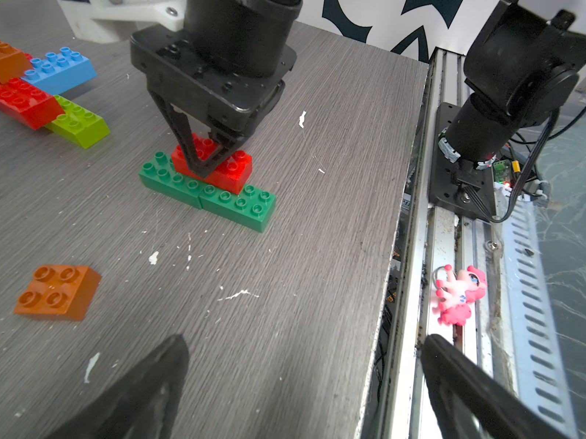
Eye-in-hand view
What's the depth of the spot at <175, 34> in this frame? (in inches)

That's 5.2 inches.

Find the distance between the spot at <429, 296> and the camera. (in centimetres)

Around 22.0 centimetres.

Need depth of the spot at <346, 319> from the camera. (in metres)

0.203 metres.

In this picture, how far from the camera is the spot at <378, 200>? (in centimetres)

The spot at <378, 200> sits about 27.4 centimetres away.

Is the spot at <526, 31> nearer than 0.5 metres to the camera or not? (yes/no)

yes

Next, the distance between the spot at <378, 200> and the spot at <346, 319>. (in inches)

Somewhere around 5.2 inches.

